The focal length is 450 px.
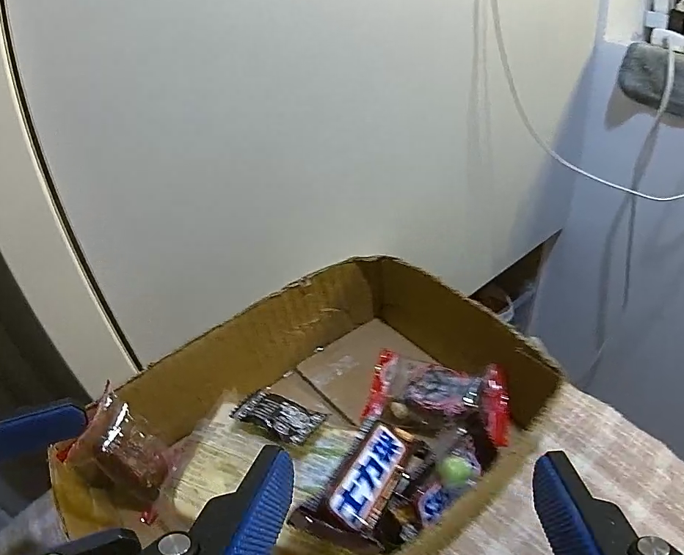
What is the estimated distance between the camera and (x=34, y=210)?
197 millimetres

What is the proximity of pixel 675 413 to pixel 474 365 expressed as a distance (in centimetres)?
60.0

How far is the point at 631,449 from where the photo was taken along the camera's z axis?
228mm

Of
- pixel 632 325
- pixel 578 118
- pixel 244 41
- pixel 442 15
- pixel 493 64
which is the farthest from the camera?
pixel 632 325

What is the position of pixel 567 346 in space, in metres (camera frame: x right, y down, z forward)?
(0.418, 0.122, 0.761)

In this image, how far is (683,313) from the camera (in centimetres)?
53.6

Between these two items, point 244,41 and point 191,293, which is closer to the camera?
point 244,41

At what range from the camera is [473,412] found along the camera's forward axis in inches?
9.24

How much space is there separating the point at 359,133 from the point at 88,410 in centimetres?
26.7

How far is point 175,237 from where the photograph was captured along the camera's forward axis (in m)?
0.274

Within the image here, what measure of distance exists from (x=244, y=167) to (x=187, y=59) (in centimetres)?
8.4

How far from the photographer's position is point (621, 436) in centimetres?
23.8

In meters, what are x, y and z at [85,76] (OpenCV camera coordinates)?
(-0.137, -0.108, 0.193)

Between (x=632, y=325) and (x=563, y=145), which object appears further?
(x=632, y=325)

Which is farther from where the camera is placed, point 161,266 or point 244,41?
point 161,266

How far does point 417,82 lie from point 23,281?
0.314 m

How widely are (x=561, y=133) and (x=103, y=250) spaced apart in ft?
1.776

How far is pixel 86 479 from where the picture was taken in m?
0.229

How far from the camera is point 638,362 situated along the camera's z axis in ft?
2.086

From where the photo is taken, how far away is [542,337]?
2.648 ft

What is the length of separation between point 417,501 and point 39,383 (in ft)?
1.218

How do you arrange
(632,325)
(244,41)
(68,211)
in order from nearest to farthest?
(68,211) < (244,41) < (632,325)

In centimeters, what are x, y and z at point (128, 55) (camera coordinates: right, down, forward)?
(-11.8, -12.1, 20.3)
